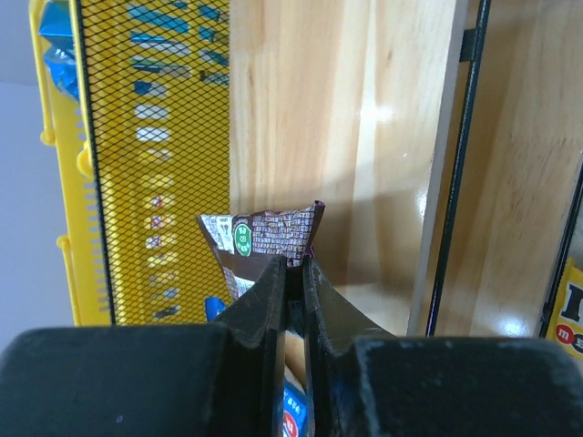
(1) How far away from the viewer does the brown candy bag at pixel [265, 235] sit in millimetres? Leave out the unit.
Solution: 161
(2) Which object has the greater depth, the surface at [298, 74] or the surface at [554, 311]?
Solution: surface at [554, 311]
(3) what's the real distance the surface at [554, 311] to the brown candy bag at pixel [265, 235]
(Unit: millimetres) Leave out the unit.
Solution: 207
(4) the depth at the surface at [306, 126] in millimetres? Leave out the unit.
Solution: 173
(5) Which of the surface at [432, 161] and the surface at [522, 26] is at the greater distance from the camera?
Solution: surface at [522, 26]
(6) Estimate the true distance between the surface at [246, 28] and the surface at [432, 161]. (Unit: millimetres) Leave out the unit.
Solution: 141
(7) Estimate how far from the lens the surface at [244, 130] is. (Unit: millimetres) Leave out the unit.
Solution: 220
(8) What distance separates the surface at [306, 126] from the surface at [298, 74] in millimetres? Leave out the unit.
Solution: 25
